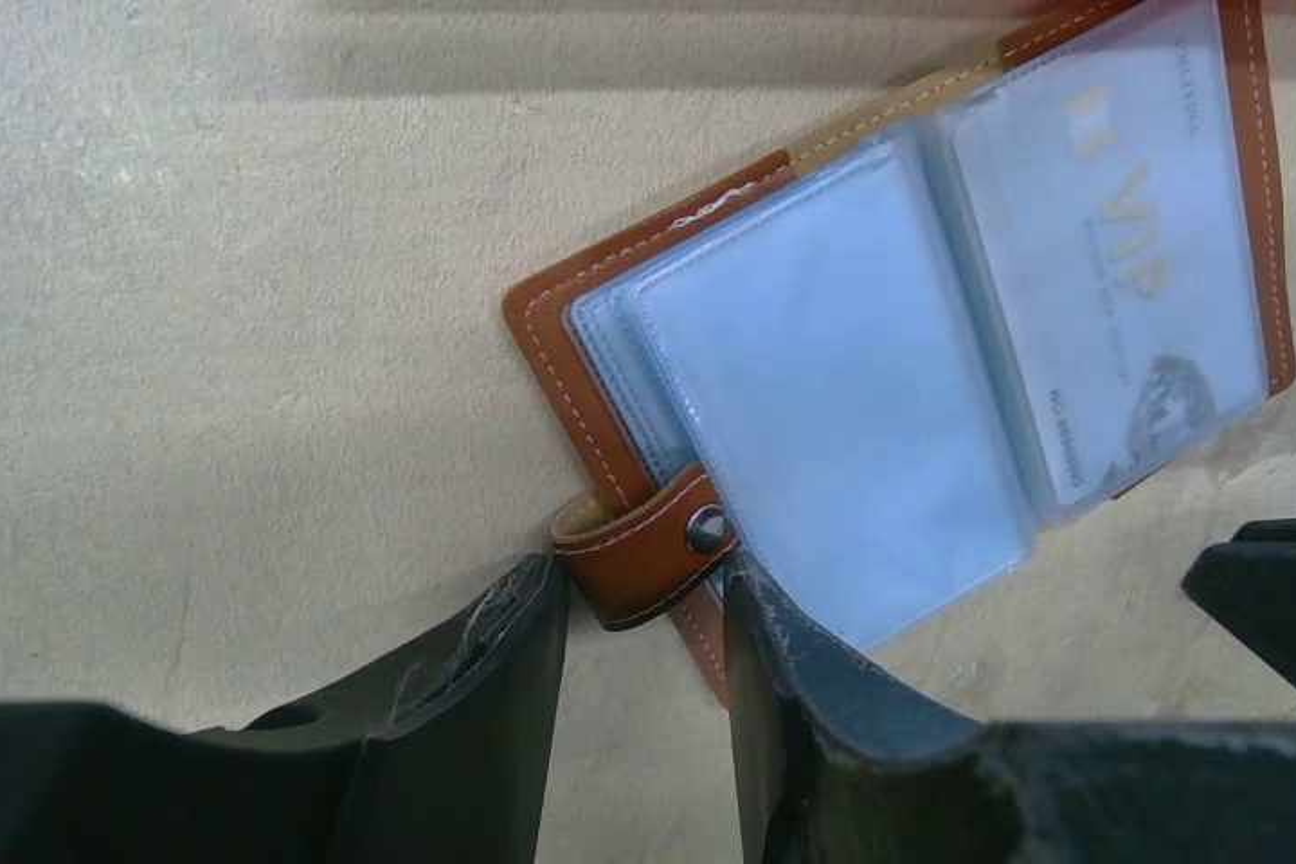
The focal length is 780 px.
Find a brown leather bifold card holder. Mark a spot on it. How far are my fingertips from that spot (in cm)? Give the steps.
Where the fingertips would meet: pixel (642, 570), depth ≈ 14.8 cm
Brown leather bifold card holder: pixel (881, 359), depth ≈ 14.5 cm
Ahead = object depth − fingertip depth = 14.5 − 14.8 = -0.3 cm
Right of the fingertips ≈ 4.5 cm
Down from the fingertips ≈ -4.0 cm
Straight-line distance = √(ahead² + right² + down²) = √((-0.3)² + 4.5² + (-4.0)²) = 6.0 cm
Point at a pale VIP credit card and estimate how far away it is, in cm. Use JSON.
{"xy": [1093, 148], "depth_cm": 14.4}
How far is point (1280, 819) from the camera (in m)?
0.030
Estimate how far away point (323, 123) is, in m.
0.119
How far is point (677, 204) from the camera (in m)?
0.138
